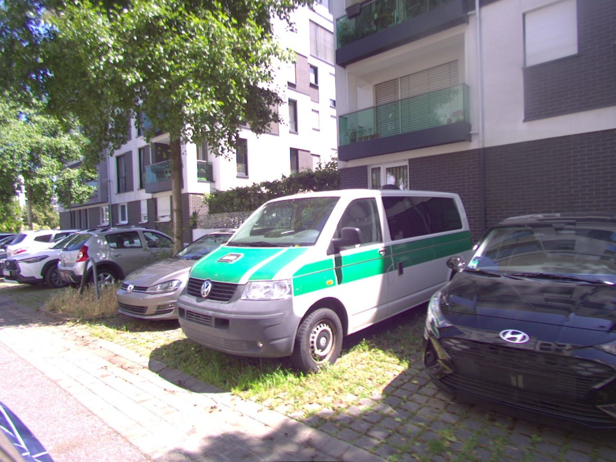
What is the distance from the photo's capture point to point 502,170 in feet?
30.8

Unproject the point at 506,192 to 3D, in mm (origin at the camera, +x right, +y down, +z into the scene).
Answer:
(4773, -894, 9138)

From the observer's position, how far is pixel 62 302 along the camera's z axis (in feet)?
25.6

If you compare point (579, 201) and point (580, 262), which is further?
point (579, 201)

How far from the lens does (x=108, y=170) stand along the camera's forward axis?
79.9 ft

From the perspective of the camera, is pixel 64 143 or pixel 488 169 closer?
pixel 488 169

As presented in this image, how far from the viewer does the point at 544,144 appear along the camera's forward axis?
28.7 ft

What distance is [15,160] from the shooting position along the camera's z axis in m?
15.1

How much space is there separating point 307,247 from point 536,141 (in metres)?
7.43

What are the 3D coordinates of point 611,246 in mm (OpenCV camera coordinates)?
(3006, 148, 3746)

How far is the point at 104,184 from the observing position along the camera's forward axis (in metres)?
24.3

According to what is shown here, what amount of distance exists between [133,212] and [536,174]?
67.3ft

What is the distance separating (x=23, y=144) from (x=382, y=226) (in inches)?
648

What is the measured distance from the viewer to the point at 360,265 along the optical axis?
4.33 metres

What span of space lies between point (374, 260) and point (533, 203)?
603cm

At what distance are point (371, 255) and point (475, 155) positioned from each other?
6410 mm

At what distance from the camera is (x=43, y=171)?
52.6 ft

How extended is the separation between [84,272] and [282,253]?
7420 millimetres

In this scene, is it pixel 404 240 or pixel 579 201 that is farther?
pixel 579 201

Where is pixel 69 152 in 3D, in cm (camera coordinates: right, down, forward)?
(-1086, -347, 1767)

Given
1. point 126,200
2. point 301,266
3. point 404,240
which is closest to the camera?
point 301,266

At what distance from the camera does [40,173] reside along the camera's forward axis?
1592 centimetres

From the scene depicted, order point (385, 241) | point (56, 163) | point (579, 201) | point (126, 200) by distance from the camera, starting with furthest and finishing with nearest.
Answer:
point (126, 200) → point (56, 163) → point (579, 201) → point (385, 241)
